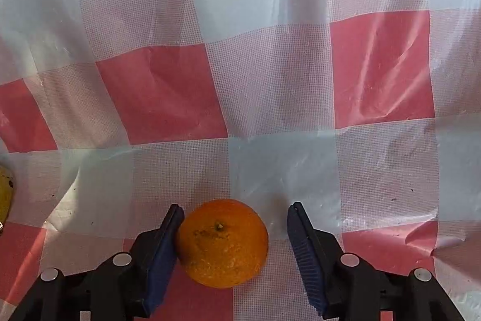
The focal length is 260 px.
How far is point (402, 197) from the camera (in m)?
0.11
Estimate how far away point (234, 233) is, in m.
0.09
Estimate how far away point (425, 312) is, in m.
0.04
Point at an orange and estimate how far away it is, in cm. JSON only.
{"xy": [222, 243], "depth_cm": 9.1}
